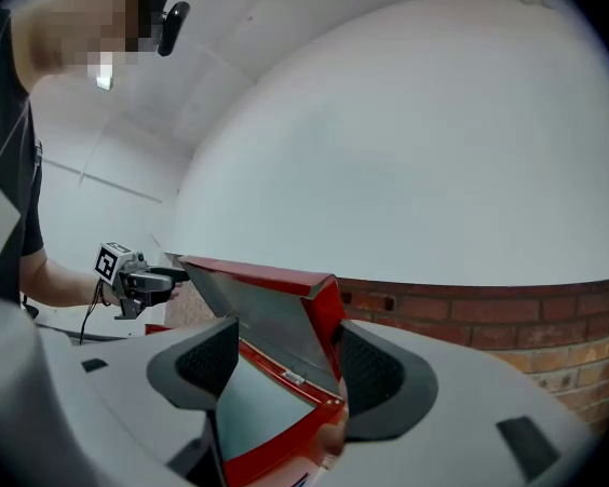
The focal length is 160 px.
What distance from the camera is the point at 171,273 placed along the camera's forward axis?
0.308 meters

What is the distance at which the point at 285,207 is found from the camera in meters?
0.490

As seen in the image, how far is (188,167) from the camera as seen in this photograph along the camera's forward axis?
2.045 m

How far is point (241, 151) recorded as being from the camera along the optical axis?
2.726ft

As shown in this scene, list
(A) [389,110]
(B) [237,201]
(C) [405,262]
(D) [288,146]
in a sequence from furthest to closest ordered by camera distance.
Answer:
(B) [237,201] → (D) [288,146] → (A) [389,110] → (C) [405,262]

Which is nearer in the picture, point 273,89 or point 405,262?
point 405,262

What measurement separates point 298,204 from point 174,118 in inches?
102.23

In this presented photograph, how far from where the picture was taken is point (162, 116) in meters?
1.412

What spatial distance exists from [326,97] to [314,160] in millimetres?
317

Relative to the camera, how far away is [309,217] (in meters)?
0.427

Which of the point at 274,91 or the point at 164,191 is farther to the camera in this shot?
the point at 164,191

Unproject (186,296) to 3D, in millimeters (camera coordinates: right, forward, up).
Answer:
(-1055, 1232, -494)

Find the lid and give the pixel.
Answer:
(271, 301)

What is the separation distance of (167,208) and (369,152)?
2676 millimetres

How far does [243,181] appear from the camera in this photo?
704 mm

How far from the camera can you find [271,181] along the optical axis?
0.566m

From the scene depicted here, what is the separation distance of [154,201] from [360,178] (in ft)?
8.886

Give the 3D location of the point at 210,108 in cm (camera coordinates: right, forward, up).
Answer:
(-112.7, 143.1, 164.8)
